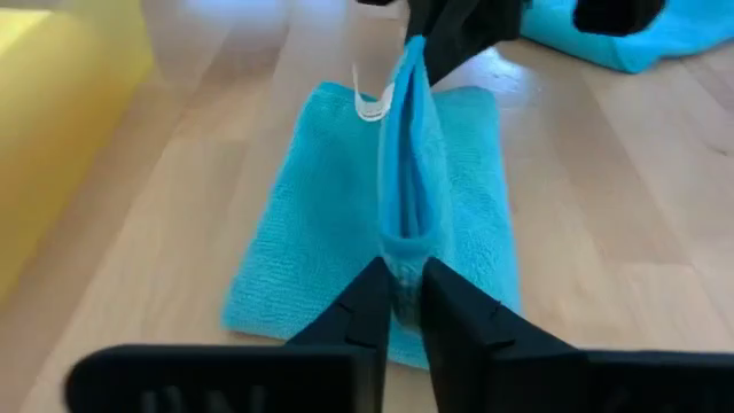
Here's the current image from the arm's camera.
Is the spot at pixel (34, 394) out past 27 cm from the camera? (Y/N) N
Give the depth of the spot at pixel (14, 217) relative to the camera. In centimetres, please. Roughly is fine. 15
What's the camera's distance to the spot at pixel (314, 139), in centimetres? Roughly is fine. 21
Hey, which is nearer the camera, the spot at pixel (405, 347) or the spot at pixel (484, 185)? spot at pixel (405, 347)
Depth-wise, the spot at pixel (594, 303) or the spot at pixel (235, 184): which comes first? spot at pixel (594, 303)
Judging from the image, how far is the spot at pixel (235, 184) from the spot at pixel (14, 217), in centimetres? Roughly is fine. 9
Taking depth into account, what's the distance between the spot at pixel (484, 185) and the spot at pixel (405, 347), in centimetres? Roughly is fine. 10
